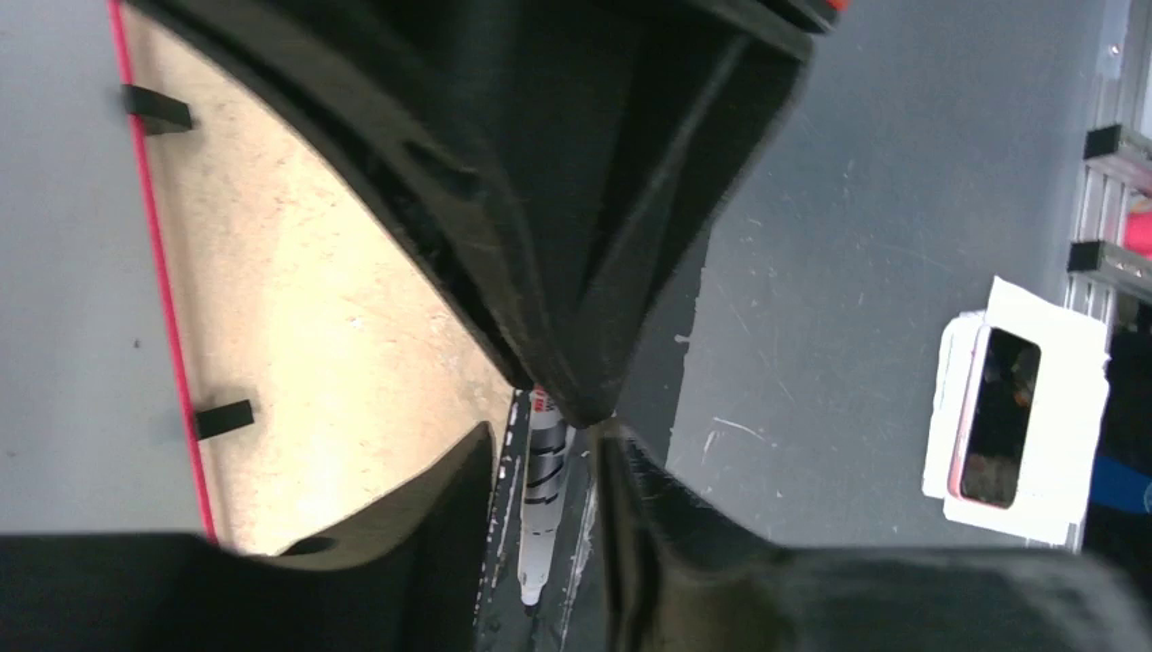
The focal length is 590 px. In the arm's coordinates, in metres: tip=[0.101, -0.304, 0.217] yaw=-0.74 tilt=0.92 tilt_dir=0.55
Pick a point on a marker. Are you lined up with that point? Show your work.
Marker: at (549, 433)
Spot straight below the gripper: (445, 381)
Gap right in the picture ≈ -0.008 m, after correcting for the viewing angle (in raw pixels, the point is right of the landing spot)
Gap up in the picture ≈ 0.002 m
Picture right, in the arm's axes = (cos(yaw), sin(yaw)) = (cos(-0.74), sin(-0.74)) = (0.738, -0.674)
Picture up, in the arm's axes = (-sin(yaw), cos(yaw)) = (0.674, 0.738)
Move = gap right × picture right + gap up × picture up = -0.008 × (0.738, -0.674) + 0.002 × (0.674, 0.738) = (-0.005, 0.007) m
Target = tip + move = (0.101, -0.304) + (-0.005, 0.007) = (0.096, -0.297) m
Distance to move = √((-0.005)² + 0.007²) = 0.009 m
Lined up (within 0.02 m)? 0.009 < 0.02, so yes
